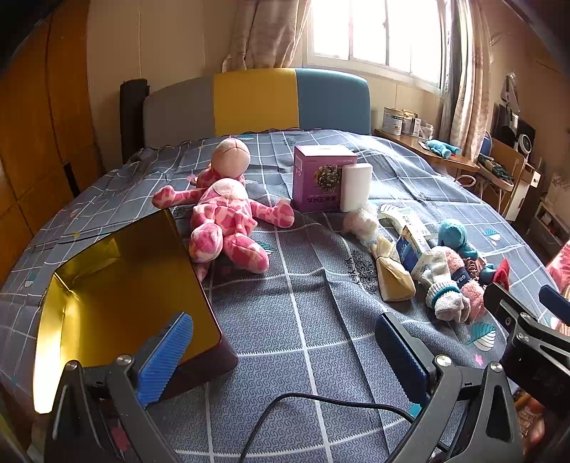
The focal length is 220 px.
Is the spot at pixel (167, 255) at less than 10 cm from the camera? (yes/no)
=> no
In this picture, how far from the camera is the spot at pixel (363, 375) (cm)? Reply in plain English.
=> In camera coordinates, the spot at pixel (363, 375) has a depth of 18.6 cm.
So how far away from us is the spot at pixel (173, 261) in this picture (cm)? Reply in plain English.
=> Along the camera's viewing axis, the spot at pixel (173, 261) is 30.7 cm out.
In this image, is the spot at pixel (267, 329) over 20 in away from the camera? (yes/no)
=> no
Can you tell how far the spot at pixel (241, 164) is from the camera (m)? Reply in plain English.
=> The distance between the lens and the spot at pixel (241, 164) is 0.368 m.
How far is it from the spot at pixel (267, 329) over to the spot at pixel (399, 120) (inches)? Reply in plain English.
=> distance from the spot at pixel (267, 329) to the spot at pixel (399, 120) is roughly 54.9 in
